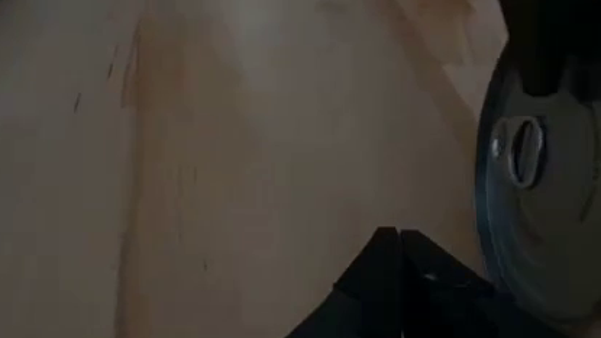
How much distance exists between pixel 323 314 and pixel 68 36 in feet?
0.685

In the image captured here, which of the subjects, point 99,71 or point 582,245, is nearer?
point 582,245

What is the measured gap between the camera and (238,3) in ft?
0.836

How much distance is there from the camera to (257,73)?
21.1cm

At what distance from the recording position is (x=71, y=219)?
0.154 m

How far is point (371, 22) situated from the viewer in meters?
0.247

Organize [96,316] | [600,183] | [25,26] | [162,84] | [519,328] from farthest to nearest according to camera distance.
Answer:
1. [25,26]
2. [162,84]
3. [96,316]
4. [600,183]
5. [519,328]

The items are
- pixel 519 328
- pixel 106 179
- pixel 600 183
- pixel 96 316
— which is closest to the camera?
pixel 519 328

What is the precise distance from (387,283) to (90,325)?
0.090m

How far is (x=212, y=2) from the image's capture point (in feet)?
0.836

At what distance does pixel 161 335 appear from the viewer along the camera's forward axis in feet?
0.416

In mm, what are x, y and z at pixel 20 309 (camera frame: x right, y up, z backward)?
(-73, -37, -133)

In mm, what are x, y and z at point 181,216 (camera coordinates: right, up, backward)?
(-37, -15, -154)

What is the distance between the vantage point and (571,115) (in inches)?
3.80

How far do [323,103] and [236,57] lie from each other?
0.050 m

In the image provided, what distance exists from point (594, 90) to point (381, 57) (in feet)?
0.463

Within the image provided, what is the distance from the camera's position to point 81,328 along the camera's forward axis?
0.128 metres

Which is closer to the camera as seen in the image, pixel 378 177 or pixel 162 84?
pixel 378 177

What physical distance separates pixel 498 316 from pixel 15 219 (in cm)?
14.5

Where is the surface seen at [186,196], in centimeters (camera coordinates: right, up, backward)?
(-3.7, -0.9, -16.0)

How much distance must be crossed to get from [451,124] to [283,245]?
3.56 inches

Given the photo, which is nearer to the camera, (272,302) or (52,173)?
(272,302)

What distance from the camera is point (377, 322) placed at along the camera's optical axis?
0.063 m
